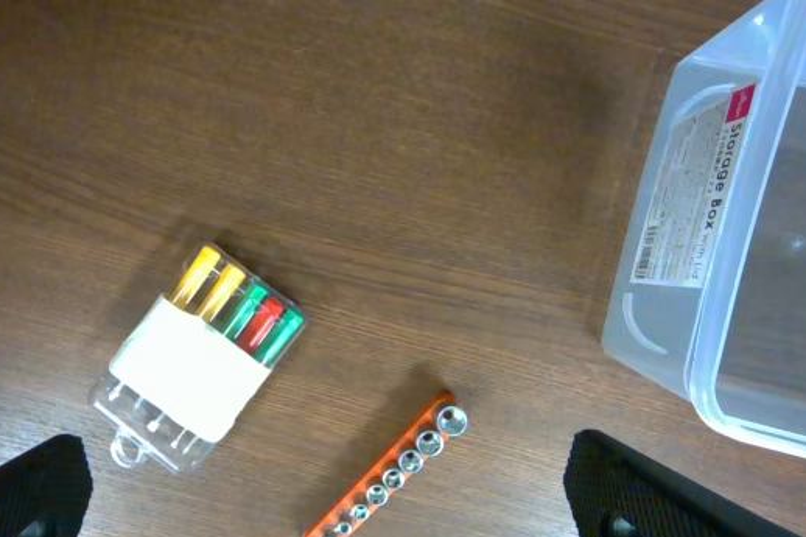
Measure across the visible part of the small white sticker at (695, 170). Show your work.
Real size: about 8.1 cm
Edge pixels: (665, 284), (714, 103)
Size in pixels = sqrt((714 - 665)^2 + (284 - 103)^2) = 188 px
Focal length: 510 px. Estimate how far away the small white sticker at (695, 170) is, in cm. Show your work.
Distance = focal length * real size / size in pixels = 510 * 8.1 / 188 = 22.0 cm
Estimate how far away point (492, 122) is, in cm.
27.2
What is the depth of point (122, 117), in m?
0.284
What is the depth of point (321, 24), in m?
0.276
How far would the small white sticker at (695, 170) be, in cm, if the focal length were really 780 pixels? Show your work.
Distance = focal length * real size / size in pixels = 780 * 8.1 / 188 = 33.6 cm
